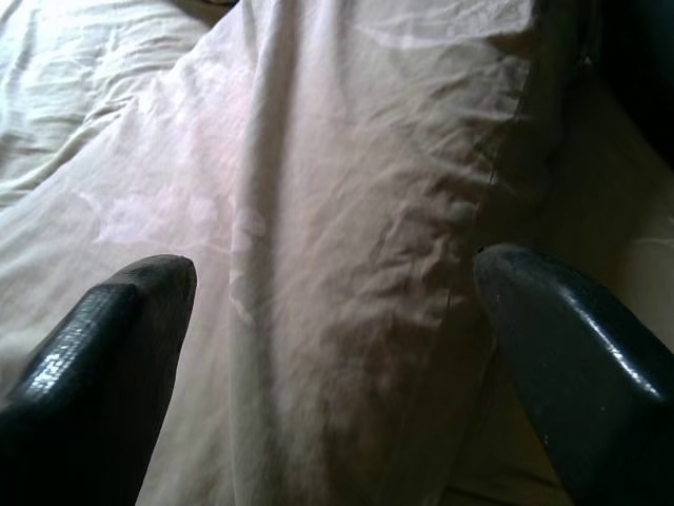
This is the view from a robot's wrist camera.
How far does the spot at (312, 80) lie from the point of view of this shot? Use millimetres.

The camera is 318 millimetres from the spot at (312, 80).

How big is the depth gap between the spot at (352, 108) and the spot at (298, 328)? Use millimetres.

That's about 89 millimetres.

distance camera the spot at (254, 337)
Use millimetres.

Looks like 194 millimetres.

